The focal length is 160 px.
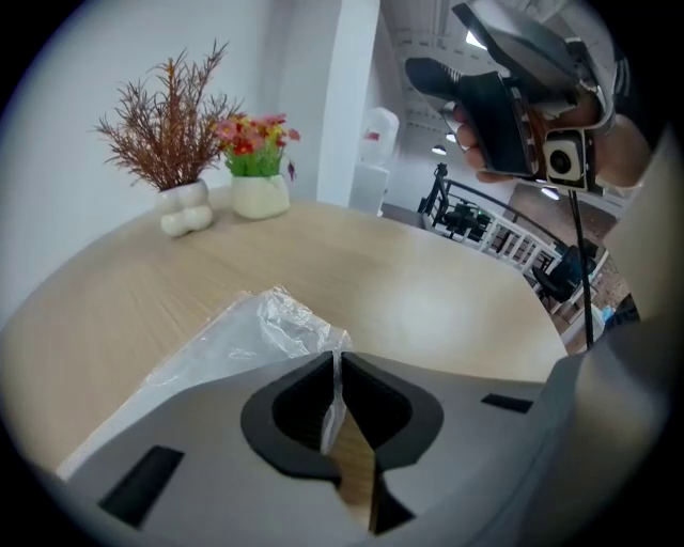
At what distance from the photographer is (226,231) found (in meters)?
0.238

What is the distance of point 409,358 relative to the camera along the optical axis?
116 mm

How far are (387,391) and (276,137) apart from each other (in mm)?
325

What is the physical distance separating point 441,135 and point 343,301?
5.343 metres

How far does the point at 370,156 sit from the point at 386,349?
1472 millimetres

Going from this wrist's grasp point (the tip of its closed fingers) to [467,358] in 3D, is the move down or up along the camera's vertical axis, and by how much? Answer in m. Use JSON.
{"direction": "down", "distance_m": 0.028}

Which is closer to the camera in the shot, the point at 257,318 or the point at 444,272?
the point at 257,318

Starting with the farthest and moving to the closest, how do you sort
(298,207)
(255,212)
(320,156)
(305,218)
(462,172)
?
1. (462,172)
2. (320,156)
3. (298,207)
4. (305,218)
5. (255,212)

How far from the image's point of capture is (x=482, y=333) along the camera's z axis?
13.8 cm

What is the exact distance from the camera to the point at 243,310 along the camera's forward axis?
12.8cm

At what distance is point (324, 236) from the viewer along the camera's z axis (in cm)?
25.9

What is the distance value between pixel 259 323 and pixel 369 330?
0.309 feet

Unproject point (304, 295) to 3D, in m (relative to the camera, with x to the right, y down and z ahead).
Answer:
(-0.036, 0.024, 0.155)

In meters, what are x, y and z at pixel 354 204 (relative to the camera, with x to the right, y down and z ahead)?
(0.117, -0.578, 1.333)

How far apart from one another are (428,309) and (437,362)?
0.200 ft

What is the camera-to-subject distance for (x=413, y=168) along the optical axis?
3.678m

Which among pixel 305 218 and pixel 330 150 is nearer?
pixel 305 218

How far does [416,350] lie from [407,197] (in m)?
4.792

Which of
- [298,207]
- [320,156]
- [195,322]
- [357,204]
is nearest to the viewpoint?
[195,322]

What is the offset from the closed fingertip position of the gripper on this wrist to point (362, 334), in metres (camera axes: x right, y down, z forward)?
(0.011, 0.000, 0.020)

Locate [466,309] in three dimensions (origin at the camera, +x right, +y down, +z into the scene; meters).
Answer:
(0.155, 0.047, 0.167)

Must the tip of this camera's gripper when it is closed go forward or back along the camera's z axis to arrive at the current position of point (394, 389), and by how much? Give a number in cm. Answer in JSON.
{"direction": "back", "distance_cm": 5.1}

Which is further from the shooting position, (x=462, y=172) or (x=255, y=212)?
(x=462, y=172)

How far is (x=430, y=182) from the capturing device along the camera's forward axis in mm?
3673

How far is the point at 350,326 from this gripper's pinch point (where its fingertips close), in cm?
2.5

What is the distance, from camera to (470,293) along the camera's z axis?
0.193 meters

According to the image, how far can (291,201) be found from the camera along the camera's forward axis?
15.56 inches
